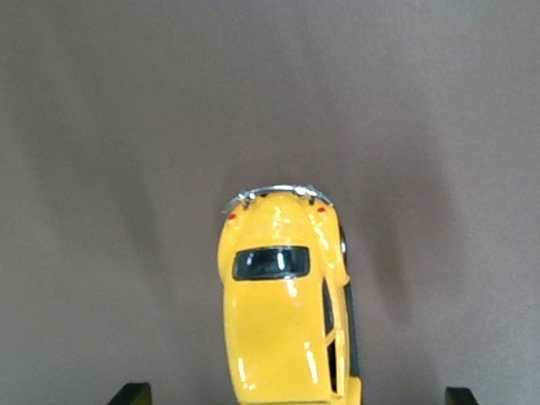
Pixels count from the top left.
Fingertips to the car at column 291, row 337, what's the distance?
Around 2.0 centimeters, I'd say.
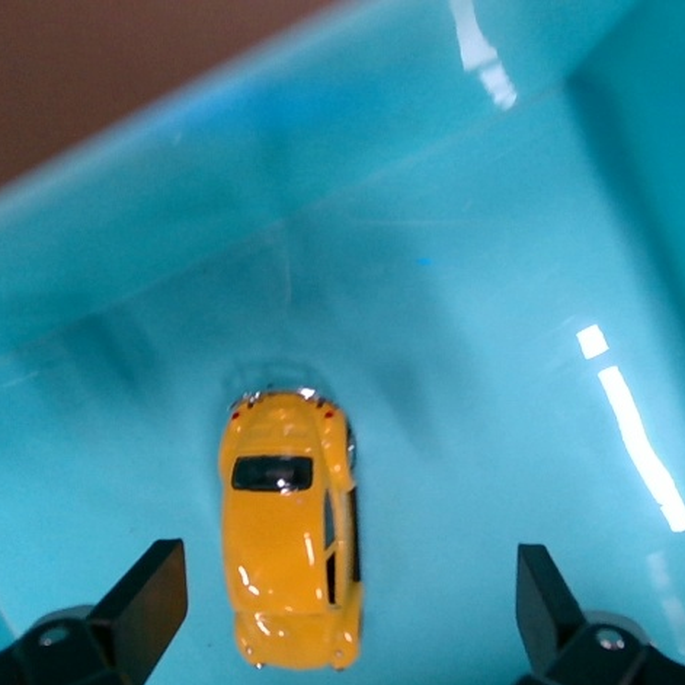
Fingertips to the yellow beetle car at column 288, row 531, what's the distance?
Around 2.9 centimeters, I'd say.
